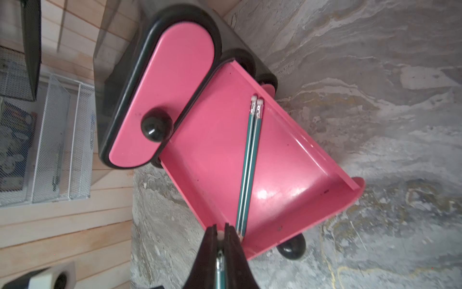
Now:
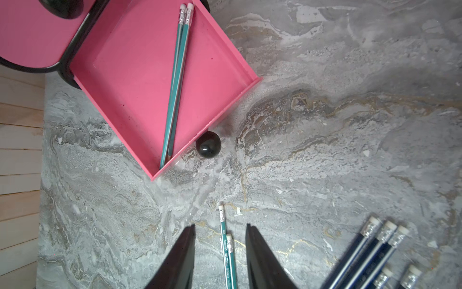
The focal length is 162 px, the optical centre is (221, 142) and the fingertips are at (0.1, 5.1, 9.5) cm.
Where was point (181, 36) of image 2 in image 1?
[253, 126]
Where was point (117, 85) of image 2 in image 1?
[192, 162]
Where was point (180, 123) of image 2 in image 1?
[252, 206]
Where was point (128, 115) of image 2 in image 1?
[202, 190]
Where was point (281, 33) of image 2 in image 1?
[378, 102]
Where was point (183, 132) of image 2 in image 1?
[254, 213]
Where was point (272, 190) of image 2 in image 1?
out of view
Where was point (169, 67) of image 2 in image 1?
[240, 152]
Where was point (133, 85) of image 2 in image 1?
[207, 165]
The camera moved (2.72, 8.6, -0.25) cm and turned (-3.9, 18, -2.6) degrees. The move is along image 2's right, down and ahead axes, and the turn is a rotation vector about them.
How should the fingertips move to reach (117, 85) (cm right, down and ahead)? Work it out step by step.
In image 1: (192, 162)
Lens distortion: small, but non-square pixels can throw off triangulation
Depth ≈ 22.1 cm
Right of the camera ≈ -14.3 cm
Down from the camera ≈ -7.3 cm
Offset = (right, down, depth) − fingertips = (-14.3, -7.3, 22.1) − (0.1, 5.1, 9.5) = (-14.4, -12.4, 12.6) cm
Between the fingers? no
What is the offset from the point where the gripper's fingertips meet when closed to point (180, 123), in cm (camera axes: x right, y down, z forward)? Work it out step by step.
In image 1: (252, 206)
Lens distortion: small, but non-square pixels can throw off triangulation
Depth ≈ 21.4 cm
Right of the camera ≈ -5.5 cm
Down from the camera ≈ -2.3 cm
Offset = (right, down, depth) − fingertips = (-5.5, -2.3, 21.4) − (0.1, 5.1, 9.5) = (-5.6, -7.4, 11.9) cm
Between the fingers? no
